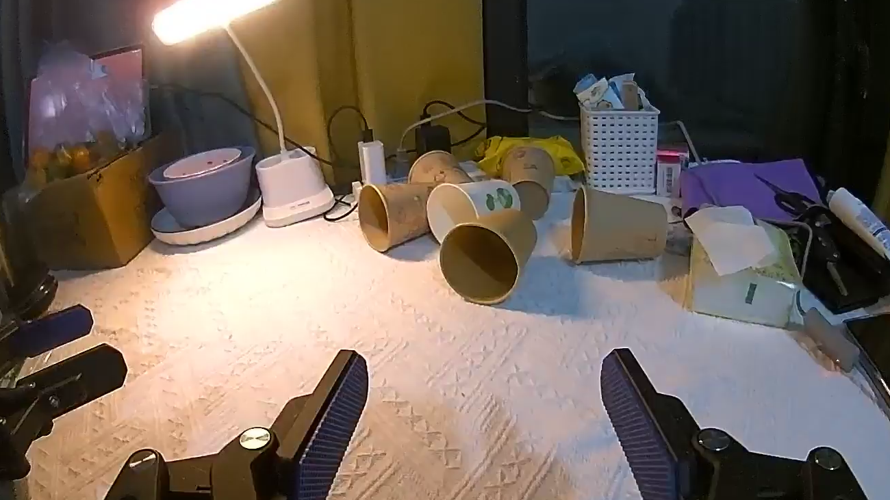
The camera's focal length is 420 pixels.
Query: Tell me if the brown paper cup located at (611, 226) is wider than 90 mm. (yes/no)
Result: no
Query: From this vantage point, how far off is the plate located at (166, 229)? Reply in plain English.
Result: Seen from the camera, the plate located at (166, 229) lies at a depth of 461 mm.
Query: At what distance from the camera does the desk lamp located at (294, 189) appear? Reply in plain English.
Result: In camera coordinates, the desk lamp located at (294, 189) has a depth of 546 mm.
